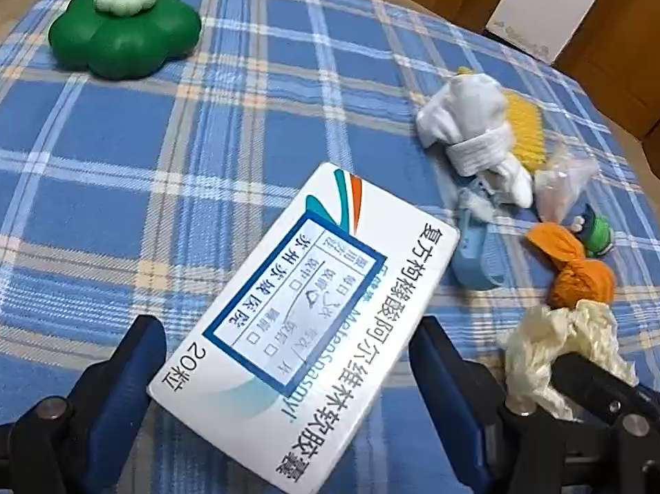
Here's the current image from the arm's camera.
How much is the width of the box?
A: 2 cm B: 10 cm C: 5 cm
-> C
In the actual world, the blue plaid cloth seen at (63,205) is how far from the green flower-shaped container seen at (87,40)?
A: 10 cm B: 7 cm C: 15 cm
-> A
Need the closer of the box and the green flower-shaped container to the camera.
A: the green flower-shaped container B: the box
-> B
